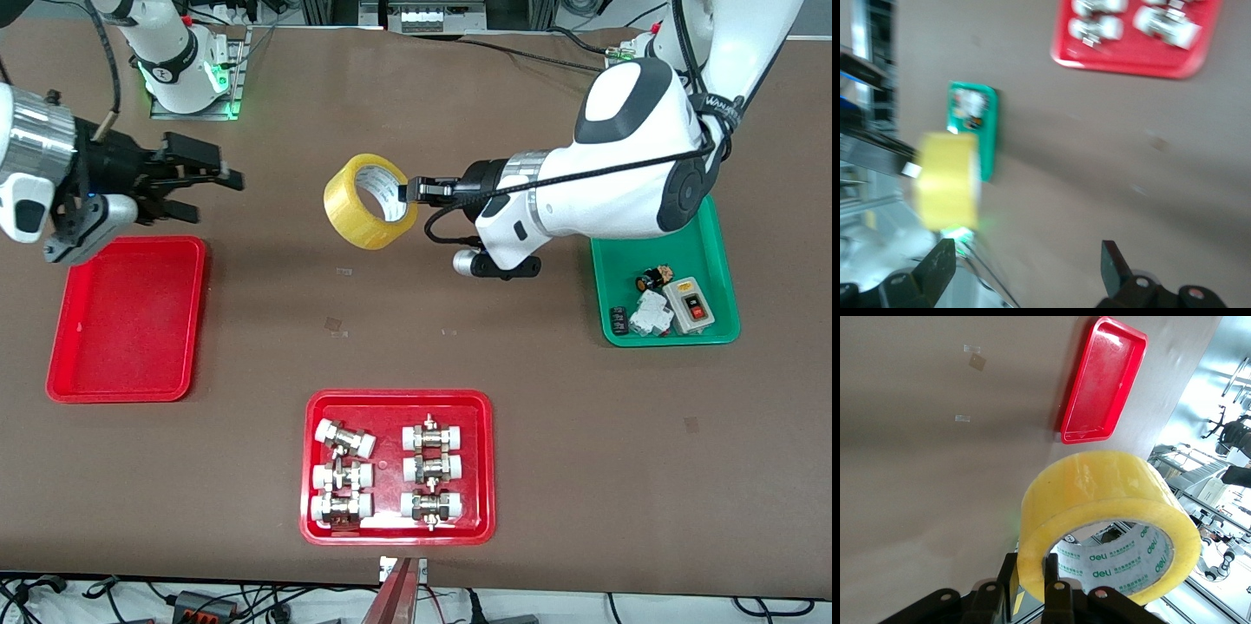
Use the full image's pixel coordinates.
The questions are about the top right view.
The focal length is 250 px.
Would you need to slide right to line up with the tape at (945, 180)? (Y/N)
N
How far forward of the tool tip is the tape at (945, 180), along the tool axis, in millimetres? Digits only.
123
